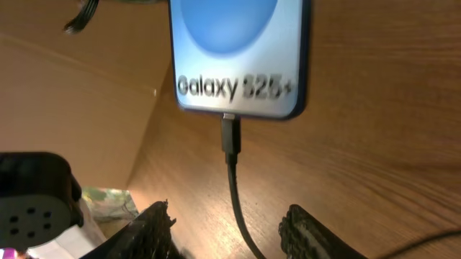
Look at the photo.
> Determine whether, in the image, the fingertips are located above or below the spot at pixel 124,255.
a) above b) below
a
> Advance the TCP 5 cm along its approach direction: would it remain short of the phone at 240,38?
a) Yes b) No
b
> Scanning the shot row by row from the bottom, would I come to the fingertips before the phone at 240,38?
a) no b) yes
b
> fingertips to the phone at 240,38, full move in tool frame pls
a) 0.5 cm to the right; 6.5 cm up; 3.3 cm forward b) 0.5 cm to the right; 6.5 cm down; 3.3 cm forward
a
